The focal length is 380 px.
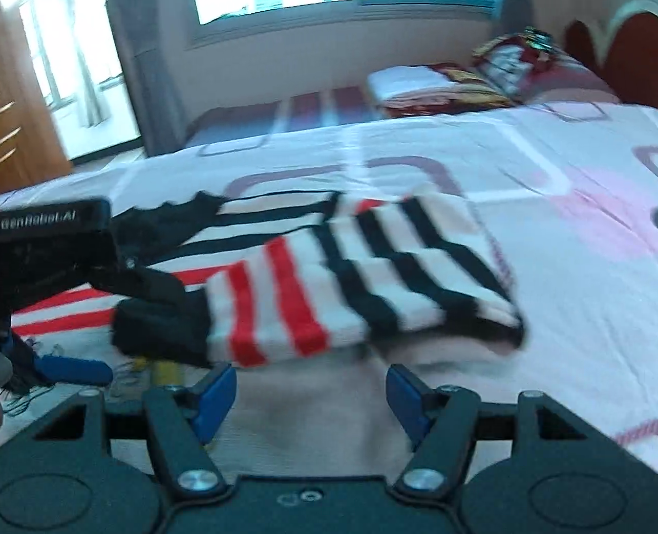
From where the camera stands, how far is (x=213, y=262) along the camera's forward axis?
1.032ft

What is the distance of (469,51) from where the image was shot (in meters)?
1.70

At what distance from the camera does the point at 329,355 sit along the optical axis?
0.22 m

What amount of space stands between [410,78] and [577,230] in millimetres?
1280

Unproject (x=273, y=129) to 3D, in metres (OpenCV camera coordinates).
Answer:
(-0.224, -0.563, 1.483)

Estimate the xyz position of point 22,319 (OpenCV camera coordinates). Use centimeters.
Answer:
(-30.1, 4.9, 28.5)

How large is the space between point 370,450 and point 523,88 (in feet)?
4.93

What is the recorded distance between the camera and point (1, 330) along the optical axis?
13.8 cm

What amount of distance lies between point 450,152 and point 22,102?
246.3 cm

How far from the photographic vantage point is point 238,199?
1.287 feet

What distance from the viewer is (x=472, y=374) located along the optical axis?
208 millimetres

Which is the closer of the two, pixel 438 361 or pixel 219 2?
pixel 438 361

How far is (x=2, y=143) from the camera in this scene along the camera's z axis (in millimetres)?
1479

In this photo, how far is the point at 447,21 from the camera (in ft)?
5.34

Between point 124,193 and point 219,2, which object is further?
point 219,2

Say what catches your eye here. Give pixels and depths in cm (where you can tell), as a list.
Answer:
- red headboard [644,56]
- bed sheet [578,292]: 25.3 cm
- folded sleeve [348,282]

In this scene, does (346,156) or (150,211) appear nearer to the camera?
(150,211)

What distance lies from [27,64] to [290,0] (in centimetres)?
169.9
